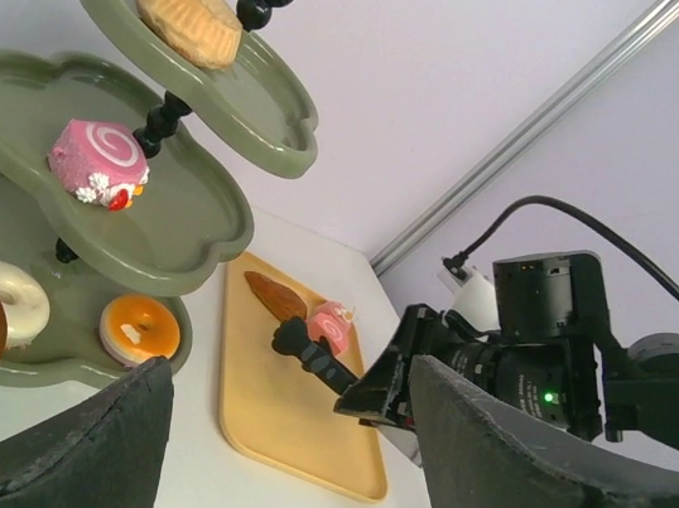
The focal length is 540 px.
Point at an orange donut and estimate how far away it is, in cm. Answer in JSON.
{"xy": [139, 327], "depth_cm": 46.7}
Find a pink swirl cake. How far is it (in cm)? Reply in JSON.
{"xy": [99, 164], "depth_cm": 34.7}
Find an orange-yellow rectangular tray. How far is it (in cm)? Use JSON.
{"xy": [280, 425], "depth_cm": 55.9}
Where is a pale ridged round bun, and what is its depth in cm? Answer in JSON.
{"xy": [194, 24], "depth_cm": 30.6}
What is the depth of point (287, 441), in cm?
55.0
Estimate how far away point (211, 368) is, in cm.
54.7
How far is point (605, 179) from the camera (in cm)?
81.3
